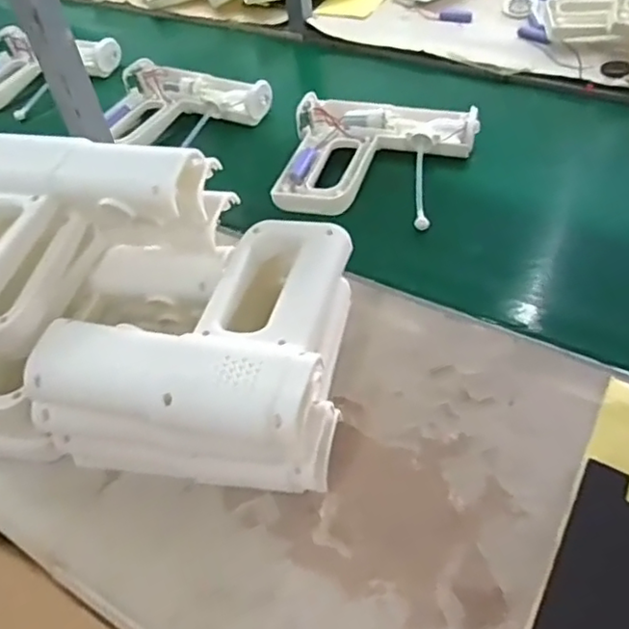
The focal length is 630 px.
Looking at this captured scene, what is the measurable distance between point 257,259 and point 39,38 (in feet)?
1.019

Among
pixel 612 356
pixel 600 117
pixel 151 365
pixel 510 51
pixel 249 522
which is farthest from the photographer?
pixel 510 51

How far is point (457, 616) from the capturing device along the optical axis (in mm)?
436

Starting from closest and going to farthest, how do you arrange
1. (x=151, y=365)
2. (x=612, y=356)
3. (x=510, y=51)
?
1. (x=151, y=365)
2. (x=612, y=356)
3. (x=510, y=51)

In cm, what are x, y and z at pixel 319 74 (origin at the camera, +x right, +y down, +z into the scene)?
(0.8, -39.5, 99.9)

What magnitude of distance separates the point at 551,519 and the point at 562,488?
24 mm

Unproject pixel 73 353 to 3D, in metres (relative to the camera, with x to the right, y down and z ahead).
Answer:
(-0.169, 0.026, 0.451)

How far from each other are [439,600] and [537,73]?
0.653 m

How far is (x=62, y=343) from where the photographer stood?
1.518ft

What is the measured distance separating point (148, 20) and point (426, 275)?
78.8 cm

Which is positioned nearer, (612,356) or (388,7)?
(612,356)

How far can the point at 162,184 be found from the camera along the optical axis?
46.6cm

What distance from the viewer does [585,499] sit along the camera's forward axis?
18.17 inches

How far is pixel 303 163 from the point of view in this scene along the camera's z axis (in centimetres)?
72.0

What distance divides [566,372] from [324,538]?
23.3 centimetres

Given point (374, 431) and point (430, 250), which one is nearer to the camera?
point (374, 431)

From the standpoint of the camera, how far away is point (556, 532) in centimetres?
44.8

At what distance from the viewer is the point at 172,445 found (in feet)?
1.506

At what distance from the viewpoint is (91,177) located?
0.476 meters

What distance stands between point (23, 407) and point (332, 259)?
0.256 meters

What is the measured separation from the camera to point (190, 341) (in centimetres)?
45.3

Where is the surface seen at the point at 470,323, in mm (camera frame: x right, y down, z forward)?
(138, 6, 560)

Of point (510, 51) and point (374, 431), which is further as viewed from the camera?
point (510, 51)
